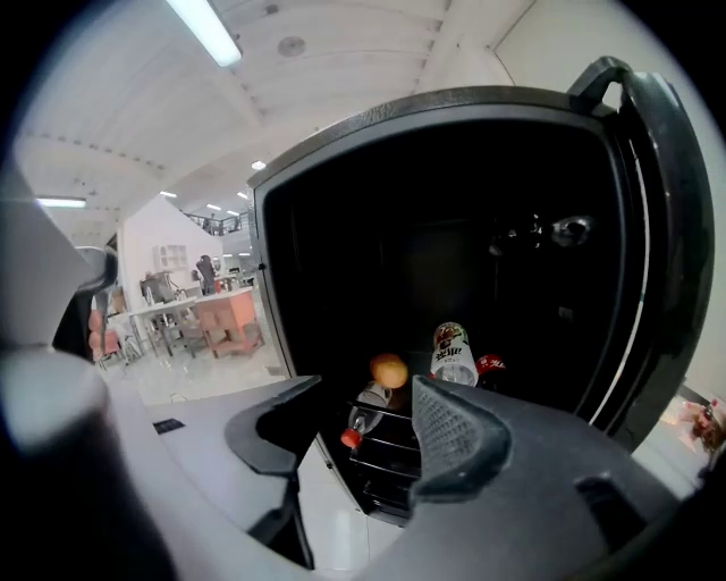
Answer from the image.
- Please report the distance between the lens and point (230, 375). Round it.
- 158cm
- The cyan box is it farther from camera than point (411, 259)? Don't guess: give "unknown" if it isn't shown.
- unknown
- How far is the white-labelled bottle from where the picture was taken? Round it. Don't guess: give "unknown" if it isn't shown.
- 29cm
